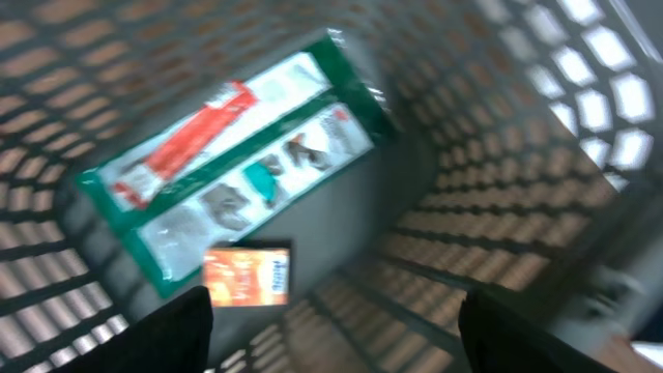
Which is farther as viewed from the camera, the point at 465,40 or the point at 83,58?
the point at 465,40

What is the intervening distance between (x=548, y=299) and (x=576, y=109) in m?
0.16

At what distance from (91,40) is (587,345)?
304mm

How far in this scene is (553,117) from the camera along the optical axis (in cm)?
25.5

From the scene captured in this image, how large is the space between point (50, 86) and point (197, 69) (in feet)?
0.38

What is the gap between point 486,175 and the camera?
311 millimetres

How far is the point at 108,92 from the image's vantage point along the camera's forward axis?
25.7cm

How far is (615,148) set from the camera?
8.39 inches

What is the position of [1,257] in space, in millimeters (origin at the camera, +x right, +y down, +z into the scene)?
(-223, 47, 224)

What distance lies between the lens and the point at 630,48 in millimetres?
200

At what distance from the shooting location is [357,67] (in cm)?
38.9

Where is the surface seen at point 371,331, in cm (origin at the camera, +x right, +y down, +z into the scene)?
(2.4, 9.4, 21.8)

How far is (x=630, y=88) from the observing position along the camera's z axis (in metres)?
0.21

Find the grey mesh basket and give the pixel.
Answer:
[487,187]

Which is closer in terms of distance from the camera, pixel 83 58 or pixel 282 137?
pixel 83 58

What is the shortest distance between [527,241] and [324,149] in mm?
221

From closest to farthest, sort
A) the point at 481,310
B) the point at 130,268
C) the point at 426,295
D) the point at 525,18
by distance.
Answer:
the point at 481,310
the point at 426,295
the point at 525,18
the point at 130,268

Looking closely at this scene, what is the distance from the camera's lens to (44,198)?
0.927 feet

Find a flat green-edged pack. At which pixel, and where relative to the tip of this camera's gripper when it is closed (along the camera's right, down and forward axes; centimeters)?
(233, 171), offset (-10.0, -4.9, 24.2)
